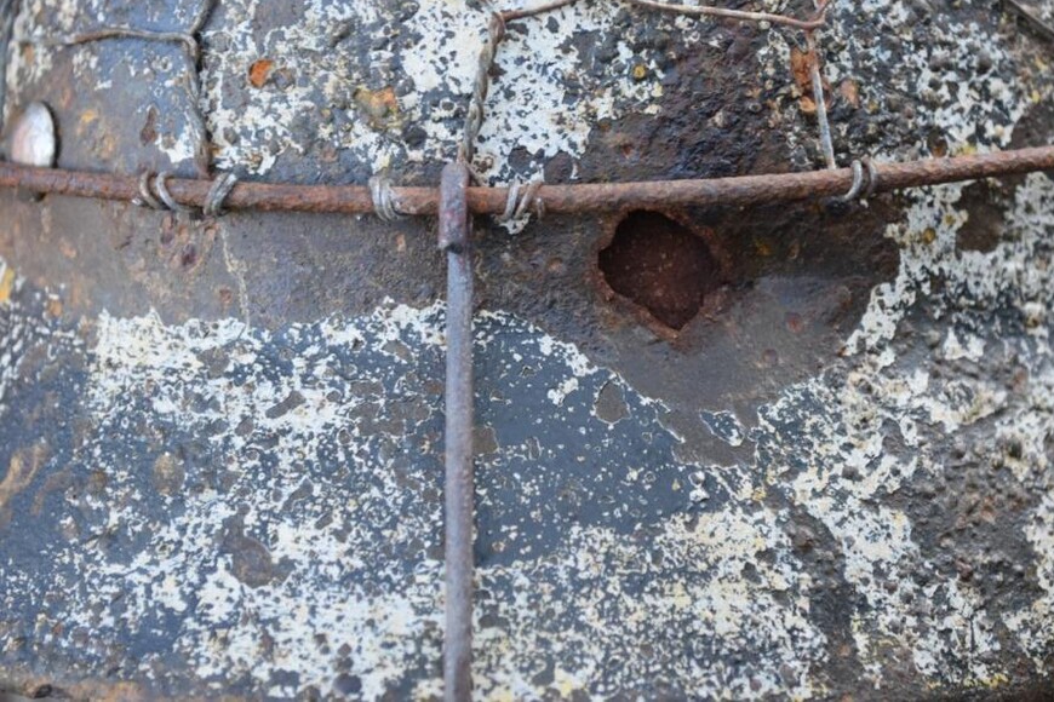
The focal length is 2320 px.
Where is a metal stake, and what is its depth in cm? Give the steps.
Position in the image: (459, 430)
Edges: (456, 161), (459, 698)
Size in pixels = √((459 - 456)² + (698 - 161)²) = 537 px
Actual size ≈ 20.0 cm
Distance = focal length × actual size / size in pixels = 2320 × 20.0 / 537 = 86.4 cm
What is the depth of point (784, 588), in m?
0.880
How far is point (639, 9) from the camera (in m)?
0.892
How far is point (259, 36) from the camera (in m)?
0.897
